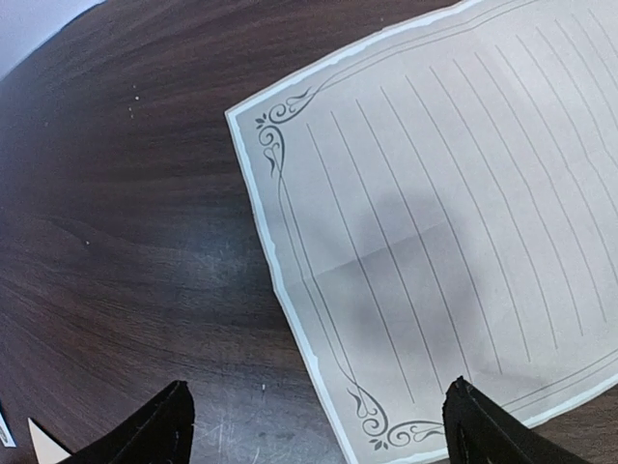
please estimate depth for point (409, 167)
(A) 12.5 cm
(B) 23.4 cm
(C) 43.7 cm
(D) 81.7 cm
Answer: A
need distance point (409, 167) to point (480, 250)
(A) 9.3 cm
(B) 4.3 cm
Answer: B
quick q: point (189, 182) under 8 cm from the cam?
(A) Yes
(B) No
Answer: B
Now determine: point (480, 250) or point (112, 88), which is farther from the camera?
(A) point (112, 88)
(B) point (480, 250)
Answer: A
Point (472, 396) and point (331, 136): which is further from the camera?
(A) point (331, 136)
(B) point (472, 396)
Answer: A
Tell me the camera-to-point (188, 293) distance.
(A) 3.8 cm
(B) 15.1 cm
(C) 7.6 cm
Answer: B
